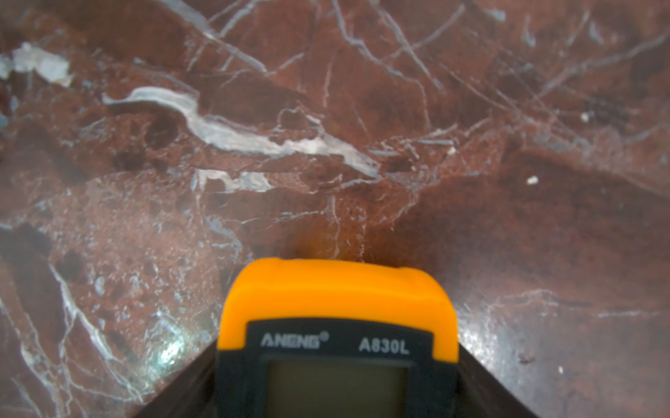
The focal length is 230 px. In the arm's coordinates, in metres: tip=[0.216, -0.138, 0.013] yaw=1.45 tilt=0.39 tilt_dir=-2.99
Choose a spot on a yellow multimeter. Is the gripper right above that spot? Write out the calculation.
Yellow multimeter: at (337, 289)
Spot straight below the gripper: (333, 340)
Offset right in the image: about 0.004 m
Offset up in the image: about 0.033 m
Image right, in the arm's axes = (cos(yaw), sin(yaw)) = (cos(1.45), sin(1.45)) = (0.121, 0.993)
Image up, in the arm's axes = (-sin(yaw), cos(yaw)) = (-0.993, 0.121)
Move = offset right * image right + offset up * image up = 0.004 * (0.121, 0.993) + 0.033 * (-0.993, 0.121) = (-0.032, 0.008) m
New position = tip + move = (0.216, -0.138) + (-0.032, 0.008) = (0.184, -0.130) m
Distance to move = sqrt((-0.032)^2 + 0.008^2) = 0.033 m
Lined up (within 0.02 m)? 0.033 >= 0.02, so no
